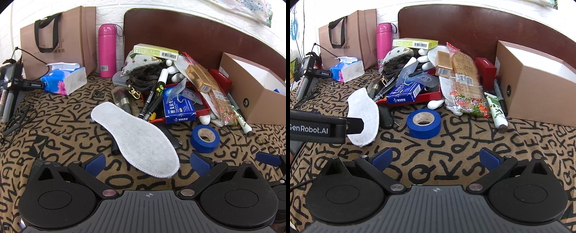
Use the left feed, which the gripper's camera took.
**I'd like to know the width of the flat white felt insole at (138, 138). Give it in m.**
My estimate is 0.074 meters.

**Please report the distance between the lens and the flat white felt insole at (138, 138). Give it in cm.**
Approximately 21.9 centimeters.

